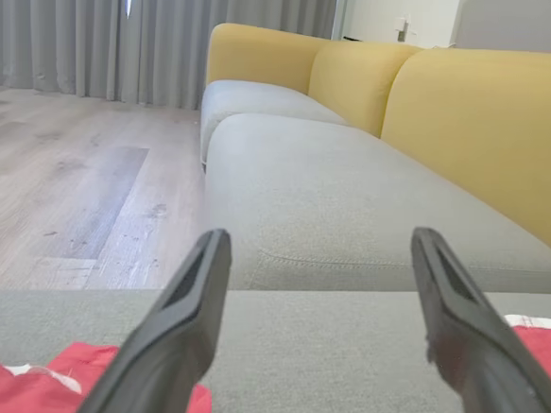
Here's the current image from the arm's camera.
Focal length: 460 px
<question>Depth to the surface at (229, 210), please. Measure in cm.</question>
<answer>77.5 centimeters.</answer>
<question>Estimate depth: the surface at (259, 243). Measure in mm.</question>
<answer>646 millimeters.</answer>
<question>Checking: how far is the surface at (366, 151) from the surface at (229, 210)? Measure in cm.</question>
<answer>54.0 centimeters.</answer>
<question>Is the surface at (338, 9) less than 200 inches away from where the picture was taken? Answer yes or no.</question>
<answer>Yes.</answer>
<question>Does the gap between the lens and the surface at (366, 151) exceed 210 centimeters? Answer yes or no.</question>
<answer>No.</answer>
